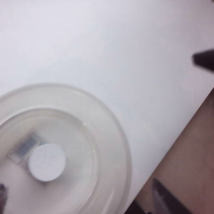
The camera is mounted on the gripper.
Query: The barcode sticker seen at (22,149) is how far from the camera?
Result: 23.8 cm.
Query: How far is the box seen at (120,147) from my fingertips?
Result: 19.6 cm.
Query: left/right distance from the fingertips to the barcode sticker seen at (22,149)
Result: Left: 8.0 cm.
